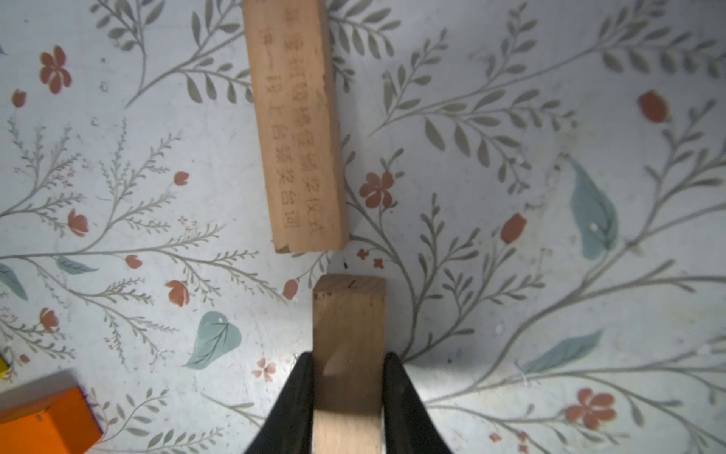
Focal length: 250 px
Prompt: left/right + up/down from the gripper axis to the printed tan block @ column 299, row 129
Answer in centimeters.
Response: 1.7 centimeters left, then 7.6 centimeters up.

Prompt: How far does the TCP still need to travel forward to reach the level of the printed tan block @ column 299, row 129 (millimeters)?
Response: 21 millimeters.

